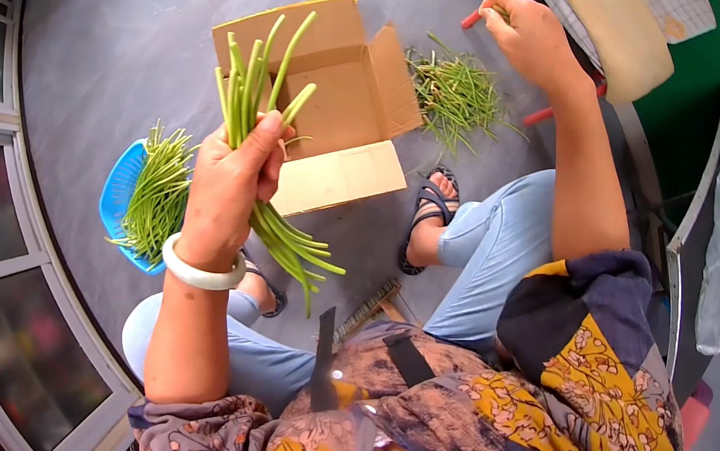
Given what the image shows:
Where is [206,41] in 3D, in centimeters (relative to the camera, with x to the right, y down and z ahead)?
(-41.6, -49.1, 63.3)

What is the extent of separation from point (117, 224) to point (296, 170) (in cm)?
52.2

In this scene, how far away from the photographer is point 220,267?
23.5 cm

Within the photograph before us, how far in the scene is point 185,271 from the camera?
209mm

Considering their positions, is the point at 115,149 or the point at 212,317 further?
the point at 115,149

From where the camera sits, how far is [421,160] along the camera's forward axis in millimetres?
725

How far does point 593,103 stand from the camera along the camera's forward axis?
0.196 m

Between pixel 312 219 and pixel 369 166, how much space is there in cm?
21.6

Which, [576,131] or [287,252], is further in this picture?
[287,252]

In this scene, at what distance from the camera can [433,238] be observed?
614 mm

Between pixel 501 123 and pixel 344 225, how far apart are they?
492mm

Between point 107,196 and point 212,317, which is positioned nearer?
point 212,317

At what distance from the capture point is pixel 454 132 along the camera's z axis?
0.701 meters

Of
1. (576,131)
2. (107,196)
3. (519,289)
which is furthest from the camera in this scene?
(107,196)

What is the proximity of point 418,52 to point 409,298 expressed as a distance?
0.634 m

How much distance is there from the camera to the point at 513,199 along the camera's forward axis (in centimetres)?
34.4

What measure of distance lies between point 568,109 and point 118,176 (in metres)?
0.903

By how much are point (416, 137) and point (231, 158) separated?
1.884ft

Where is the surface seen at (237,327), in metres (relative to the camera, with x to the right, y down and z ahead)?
(-0.162, 0.141, 0.369)

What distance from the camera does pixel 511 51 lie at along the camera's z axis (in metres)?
0.224

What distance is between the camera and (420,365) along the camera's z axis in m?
0.288

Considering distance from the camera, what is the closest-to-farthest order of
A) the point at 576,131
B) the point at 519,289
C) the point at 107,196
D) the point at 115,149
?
the point at 576,131, the point at 519,289, the point at 107,196, the point at 115,149

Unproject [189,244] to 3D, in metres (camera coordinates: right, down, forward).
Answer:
(-0.131, 0.017, 0.209)
